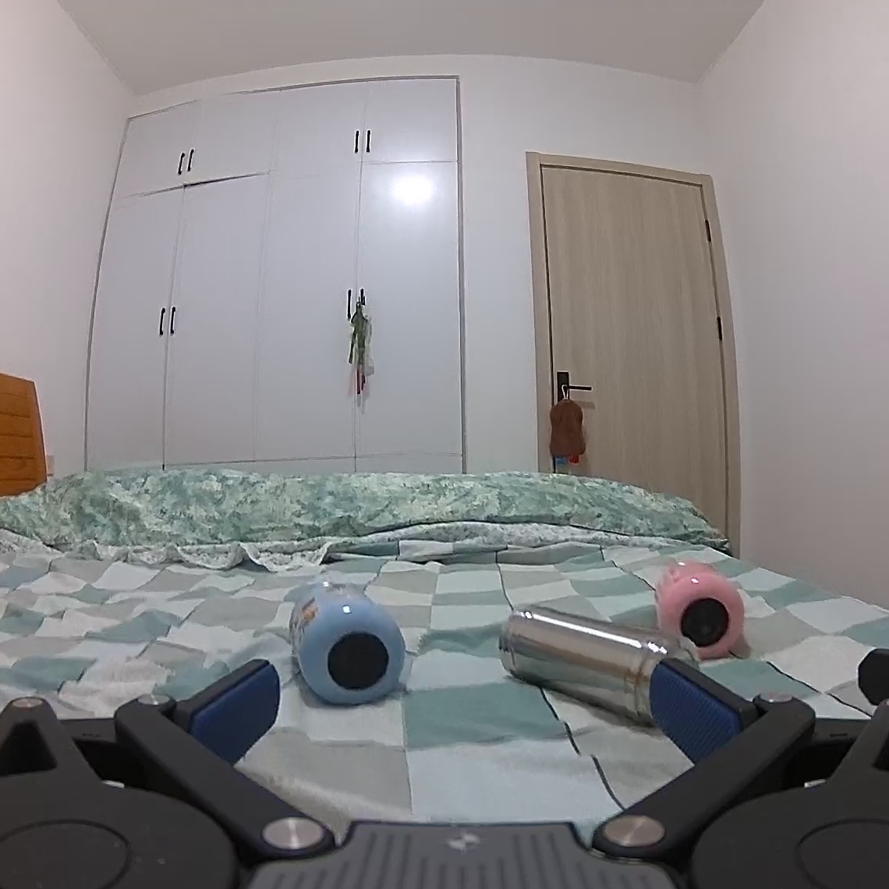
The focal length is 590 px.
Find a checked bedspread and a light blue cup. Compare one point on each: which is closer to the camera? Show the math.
Checked bedspread: pixel (79, 625), depth ≈ 59.1 cm
Light blue cup: pixel (348, 642), depth ≈ 41.0 cm
Comparison: 41.0 < 59.1
Closer: light blue cup
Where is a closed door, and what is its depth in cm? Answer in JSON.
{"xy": [633, 328], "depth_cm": 234.8}
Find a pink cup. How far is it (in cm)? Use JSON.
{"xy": [699, 605], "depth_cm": 48.4}
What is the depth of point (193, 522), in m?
1.183
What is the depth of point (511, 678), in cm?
45.7
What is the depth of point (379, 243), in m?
2.260
